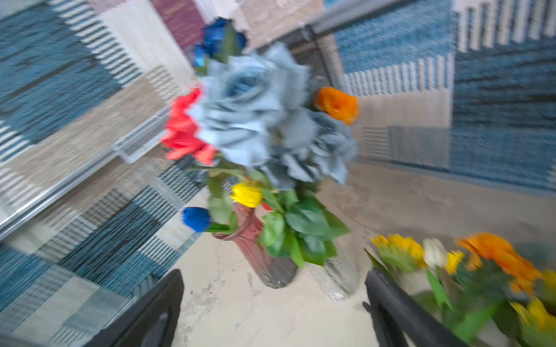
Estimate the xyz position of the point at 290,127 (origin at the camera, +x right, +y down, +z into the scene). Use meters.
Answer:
(0.012, -0.033, 0.153)

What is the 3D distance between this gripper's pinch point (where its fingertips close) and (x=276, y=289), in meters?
0.421

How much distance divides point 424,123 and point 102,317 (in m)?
1.128

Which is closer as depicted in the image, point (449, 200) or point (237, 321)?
point (449, 200)

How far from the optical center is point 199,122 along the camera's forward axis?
146 millimetres

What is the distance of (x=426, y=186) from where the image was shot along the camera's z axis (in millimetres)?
462

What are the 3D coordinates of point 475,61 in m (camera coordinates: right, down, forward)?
(0.341, -0.175, 0.331)

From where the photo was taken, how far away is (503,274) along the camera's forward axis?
0.240 m

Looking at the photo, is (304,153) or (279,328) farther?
(279,328)

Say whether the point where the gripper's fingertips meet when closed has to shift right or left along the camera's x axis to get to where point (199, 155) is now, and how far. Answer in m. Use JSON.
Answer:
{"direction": "left", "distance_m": 0.069}

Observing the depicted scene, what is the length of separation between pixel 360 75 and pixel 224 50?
342mm

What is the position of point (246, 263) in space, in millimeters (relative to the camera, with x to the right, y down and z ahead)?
(-82, 247, 564)

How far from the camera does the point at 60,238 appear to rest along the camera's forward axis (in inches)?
22.61

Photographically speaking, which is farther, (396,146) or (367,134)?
(367,134)

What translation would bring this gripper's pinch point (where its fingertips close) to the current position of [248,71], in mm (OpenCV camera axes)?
(-20, -119, 49)

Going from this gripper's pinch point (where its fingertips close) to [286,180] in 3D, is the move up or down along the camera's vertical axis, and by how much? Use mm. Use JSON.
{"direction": "up", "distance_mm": 42}

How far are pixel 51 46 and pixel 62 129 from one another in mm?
192

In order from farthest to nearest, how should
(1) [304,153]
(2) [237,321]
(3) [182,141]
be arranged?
(2) [237,321] > (1) [304,153] > (3) [182,141]

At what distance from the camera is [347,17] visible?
39.5cm

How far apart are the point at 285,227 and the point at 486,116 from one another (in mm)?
428

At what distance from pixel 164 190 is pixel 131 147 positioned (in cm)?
19.0

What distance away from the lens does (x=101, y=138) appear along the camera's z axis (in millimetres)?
581

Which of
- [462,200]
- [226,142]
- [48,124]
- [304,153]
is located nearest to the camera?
[226,142]

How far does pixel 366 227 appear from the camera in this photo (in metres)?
0.465

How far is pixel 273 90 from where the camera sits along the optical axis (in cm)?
13.3

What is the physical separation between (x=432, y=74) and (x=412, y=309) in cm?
46.6

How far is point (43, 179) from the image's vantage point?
1.732ft
